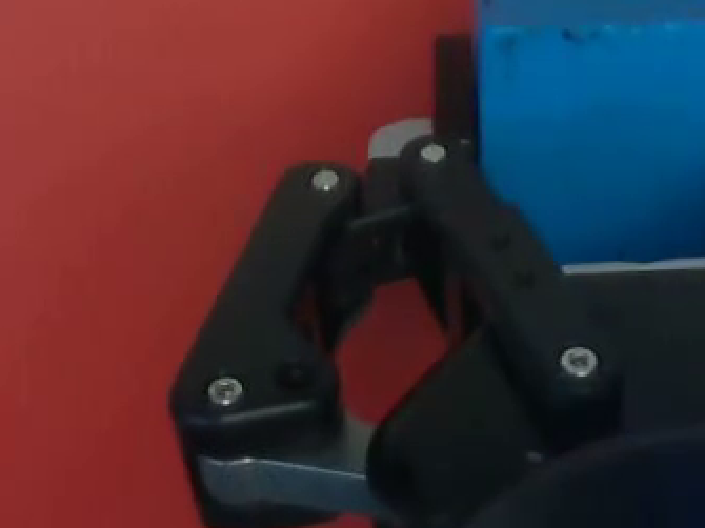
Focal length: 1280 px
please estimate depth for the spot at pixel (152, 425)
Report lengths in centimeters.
That's 35.8 cm.

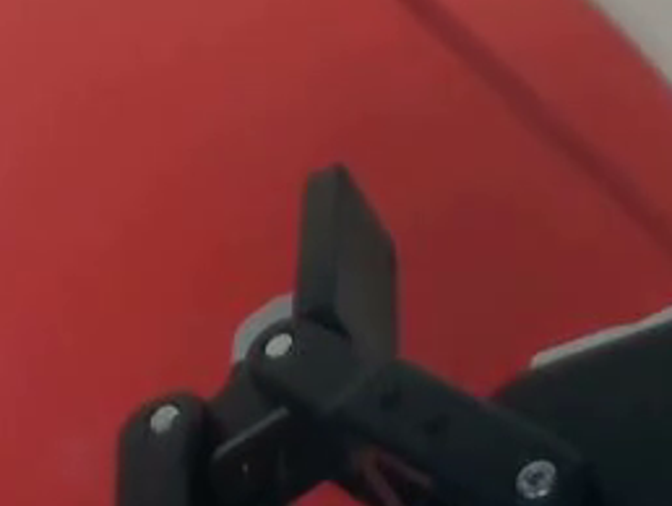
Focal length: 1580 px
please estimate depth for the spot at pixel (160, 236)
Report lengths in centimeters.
That's 41.8 cm.

